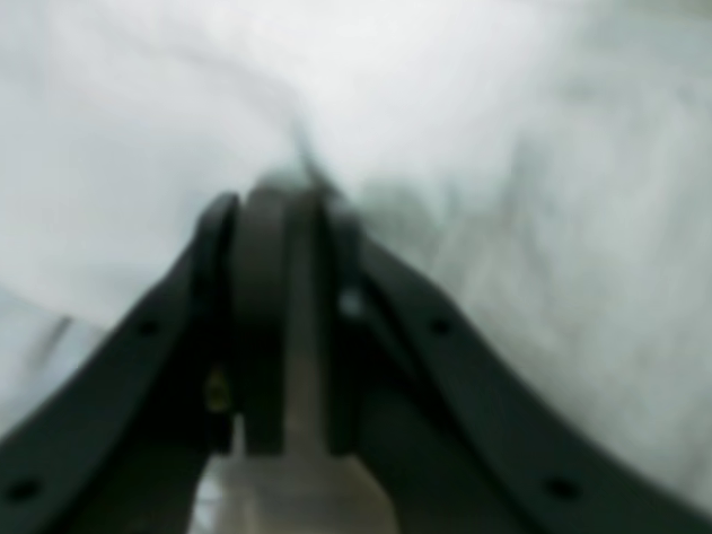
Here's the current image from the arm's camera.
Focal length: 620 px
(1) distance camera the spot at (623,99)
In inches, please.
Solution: 4.8
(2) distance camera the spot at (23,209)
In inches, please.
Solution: 4.9
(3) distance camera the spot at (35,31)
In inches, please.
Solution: 4.9
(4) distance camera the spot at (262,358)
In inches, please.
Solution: 3.6
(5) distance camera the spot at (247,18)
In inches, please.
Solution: 4.8
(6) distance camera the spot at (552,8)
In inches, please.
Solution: 5.0
